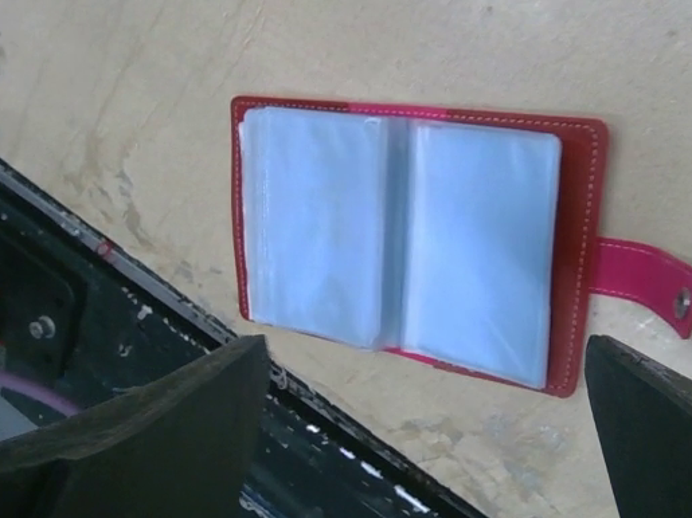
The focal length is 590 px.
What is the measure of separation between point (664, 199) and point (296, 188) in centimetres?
14.1

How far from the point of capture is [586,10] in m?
0.182

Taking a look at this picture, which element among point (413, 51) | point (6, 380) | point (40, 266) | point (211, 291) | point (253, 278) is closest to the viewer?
point (413, 51)

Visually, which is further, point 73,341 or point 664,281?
point 73,341

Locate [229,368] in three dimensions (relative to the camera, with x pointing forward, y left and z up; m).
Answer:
(0.124, 0.023, -0.022)

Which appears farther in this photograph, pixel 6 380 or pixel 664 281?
pixel 6 380

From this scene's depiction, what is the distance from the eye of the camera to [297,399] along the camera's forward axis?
0.289 metres

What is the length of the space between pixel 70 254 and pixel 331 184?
179 millimetres

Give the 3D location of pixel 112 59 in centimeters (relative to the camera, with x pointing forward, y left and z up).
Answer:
(29.4, 10.9, 9.5)

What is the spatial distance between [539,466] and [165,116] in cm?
23.0

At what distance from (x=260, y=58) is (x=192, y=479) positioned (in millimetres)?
190

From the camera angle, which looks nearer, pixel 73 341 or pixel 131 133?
pixel 131 133

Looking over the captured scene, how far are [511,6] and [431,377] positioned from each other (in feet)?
0.493

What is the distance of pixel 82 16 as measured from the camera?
29.7 cm

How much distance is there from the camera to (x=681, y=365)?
193mm

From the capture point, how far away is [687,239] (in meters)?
0.182

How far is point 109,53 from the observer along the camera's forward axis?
0.963 feet

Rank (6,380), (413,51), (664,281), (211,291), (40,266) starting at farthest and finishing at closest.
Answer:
1. (6,380)
2. (40,266)
3. (211,291)
4. (413,51)
5. (664,281)

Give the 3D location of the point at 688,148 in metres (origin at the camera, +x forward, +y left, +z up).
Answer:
(0.176, -0.112, 0.036)

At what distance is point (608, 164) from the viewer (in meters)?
0.190

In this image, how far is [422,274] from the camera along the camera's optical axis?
0.741 ft

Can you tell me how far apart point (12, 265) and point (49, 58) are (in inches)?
4.63

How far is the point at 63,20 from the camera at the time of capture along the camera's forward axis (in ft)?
0.997
